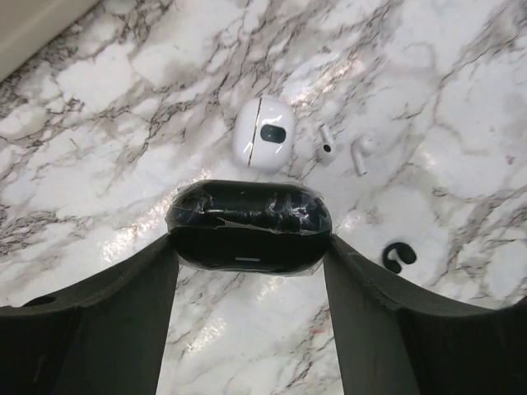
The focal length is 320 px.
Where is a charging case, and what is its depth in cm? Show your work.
Location: (266, 123)
Edges: (258, 169), (270, 96)
Size in the image = √((270 − 258)² + (169 − 96)²) = 74 px
True size ≈ 5.5 cm
Depth = focal length × true size ÷ size in the image = 320 × 5.5 ÷ 74 = 23.8 cm
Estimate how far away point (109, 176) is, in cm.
25.2
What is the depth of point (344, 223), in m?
0.267
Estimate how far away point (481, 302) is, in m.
0.279
